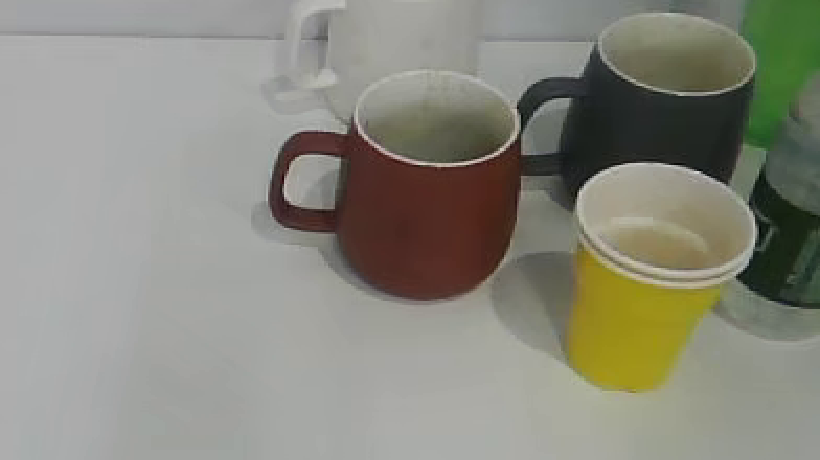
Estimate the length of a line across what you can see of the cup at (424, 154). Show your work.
Physical size: about 10.8 cm
Opposite edges: (350, 265), (476, 78)
Size in the image = sqrt((476 - 350)^2 + (265 - 78)^2) = 225 px
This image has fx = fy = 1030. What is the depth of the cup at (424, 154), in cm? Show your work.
Distance = focal length * physical size / size in the image = 1030 * 10.8 / 225 = 49.4 cm
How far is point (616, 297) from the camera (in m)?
0.425
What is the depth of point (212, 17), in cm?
67.4
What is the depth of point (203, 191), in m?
0.566
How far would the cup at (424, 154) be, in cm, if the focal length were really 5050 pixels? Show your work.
Distance = focal length * physical size / size in the image = 5050 * 10.8 / 225 = 242.4 cm
